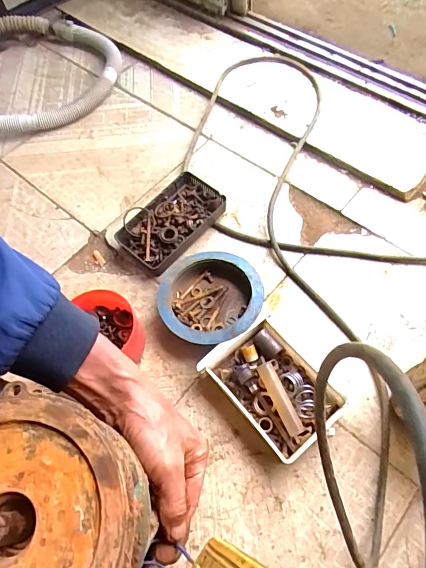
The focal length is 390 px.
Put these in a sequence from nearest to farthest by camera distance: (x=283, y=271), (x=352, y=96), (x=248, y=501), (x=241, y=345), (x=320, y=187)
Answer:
(x=248, y=501) → (x=241, y=345) → (x=283, y=271) → (x=320, y=187) → (x=352, y=96)

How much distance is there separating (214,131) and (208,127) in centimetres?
1.4

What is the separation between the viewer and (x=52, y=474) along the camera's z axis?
0.242 meters

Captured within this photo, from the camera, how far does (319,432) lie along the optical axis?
0.334 metres

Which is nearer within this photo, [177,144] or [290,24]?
[177,144]

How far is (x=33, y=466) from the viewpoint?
24.4 centimetres

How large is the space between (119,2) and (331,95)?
502mm

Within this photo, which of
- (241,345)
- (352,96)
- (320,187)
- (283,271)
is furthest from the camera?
(352,96)

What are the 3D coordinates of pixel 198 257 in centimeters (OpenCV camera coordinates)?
(-2.3, -4.2, 62.2)

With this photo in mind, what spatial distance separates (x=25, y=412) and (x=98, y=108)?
70.6cm

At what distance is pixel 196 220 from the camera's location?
0.659m

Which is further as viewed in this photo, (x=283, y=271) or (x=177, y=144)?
(x=177, y=144)

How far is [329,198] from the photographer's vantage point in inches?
27.63

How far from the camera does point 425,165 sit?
0.717 metres

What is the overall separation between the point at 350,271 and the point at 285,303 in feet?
0.394

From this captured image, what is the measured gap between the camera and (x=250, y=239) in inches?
26.30

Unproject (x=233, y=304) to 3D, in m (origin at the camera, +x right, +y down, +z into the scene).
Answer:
(0.031, 0.032, 0.600)

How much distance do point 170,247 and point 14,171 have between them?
0.366 meters

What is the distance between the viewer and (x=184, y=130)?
774 mm

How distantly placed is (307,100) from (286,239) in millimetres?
327

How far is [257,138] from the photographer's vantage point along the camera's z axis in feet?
2.514

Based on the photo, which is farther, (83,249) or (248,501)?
(83,249)

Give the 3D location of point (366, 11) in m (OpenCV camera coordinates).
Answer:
(0.334, -0.593, 0.854)
